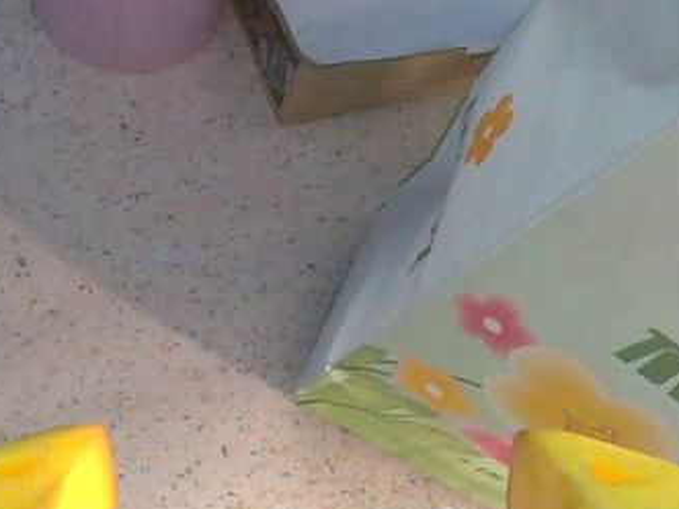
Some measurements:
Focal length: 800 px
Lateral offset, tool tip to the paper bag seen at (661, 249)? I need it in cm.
right 7.2
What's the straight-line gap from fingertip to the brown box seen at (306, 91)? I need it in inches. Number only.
12.5
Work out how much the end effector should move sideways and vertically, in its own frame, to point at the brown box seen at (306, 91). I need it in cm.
left 0.3 / down 7.1
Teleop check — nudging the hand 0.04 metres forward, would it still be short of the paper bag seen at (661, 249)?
Yes.
